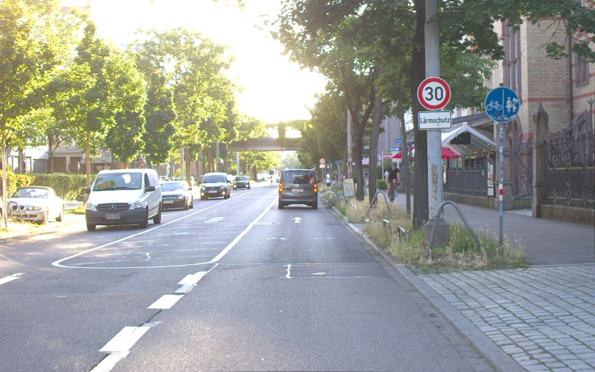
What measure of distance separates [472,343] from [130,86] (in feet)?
132

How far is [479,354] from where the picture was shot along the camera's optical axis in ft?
29.5

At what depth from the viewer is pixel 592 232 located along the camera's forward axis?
70.9 feet

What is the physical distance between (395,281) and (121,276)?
4.20m

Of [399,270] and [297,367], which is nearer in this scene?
[297,367]

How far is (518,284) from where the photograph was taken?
1370 cm

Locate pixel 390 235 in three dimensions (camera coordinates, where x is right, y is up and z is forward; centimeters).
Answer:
(200, -112, 2238)

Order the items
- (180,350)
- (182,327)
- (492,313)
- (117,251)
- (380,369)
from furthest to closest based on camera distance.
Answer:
1. (117,251)
2. (492,313)
3. (182,327)
4. (180,350)
5. (380,369)

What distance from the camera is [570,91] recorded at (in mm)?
48298

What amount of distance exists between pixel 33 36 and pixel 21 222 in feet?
19.4

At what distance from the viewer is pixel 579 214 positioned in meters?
25.7

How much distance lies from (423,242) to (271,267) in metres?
3.59

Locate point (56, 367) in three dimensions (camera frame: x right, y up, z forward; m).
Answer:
(-1.88, -1.45, 8.37)

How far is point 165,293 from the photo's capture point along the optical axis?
13640 millimetres

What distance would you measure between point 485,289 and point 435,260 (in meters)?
3.99

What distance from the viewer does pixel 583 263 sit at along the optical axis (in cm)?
1582

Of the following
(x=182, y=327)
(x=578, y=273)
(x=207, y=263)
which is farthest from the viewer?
(x=207, y=263)

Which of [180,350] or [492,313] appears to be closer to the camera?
[180,350]

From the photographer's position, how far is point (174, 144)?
7045 centimetres

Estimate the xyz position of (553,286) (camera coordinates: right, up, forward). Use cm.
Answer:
(315, -127, 1298)

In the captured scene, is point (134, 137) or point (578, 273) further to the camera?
point (134, 137)

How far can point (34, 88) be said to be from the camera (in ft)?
117

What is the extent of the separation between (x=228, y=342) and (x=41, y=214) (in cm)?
2791
